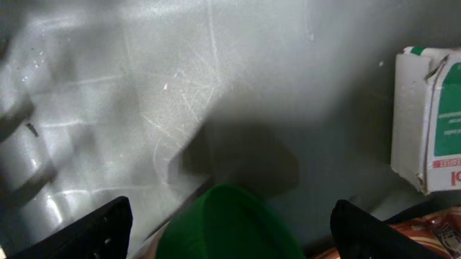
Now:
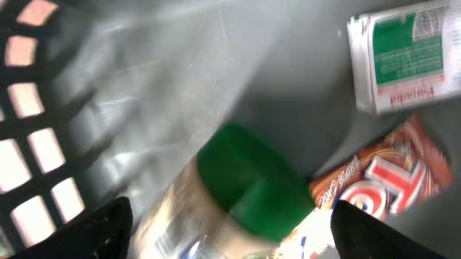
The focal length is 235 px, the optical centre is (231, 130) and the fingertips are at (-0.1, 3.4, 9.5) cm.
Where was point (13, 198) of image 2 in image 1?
out of view
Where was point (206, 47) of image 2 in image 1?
[187, 61]
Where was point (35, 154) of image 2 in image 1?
out of view
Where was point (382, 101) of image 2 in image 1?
[437, 178]
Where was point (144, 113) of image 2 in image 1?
[99, 142]
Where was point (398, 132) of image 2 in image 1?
[445, 216]
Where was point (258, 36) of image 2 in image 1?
[263, 54]
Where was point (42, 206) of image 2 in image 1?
out of view
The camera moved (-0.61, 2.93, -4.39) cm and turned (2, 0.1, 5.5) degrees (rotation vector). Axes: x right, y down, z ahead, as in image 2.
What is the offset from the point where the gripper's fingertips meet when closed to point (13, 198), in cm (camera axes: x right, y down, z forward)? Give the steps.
Match in image 1: out of view, so can't triangulate
Depth ≈ 12.6 cm
Right of the camera ≈ -11.9 cm
Down from the camera ≈ 3.7 cm
From the fingertips = (right, down, depth) − fingertips = (-11.9, 3.7, 12.6) − (-0.1, 3.4, 9.5) = (-11.8, 0.3, 3.1) cm
Between the fingers? no
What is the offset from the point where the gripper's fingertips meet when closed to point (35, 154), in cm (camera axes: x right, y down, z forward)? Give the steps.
Match in image 1: out of view, so can't triangulate
Depth ≈ 14.0 cm
Right of the camera ≈ -11.9 cm
Down from the camera ≈ 1.5 cm
From the fingertips = (right, down, depth) − fingertips = (-11.9, 1.5, 14.0) − (-0.1, 3.4, 9.5) = (-11.8, -1.9, 4.5) cm
Between the fingers? no
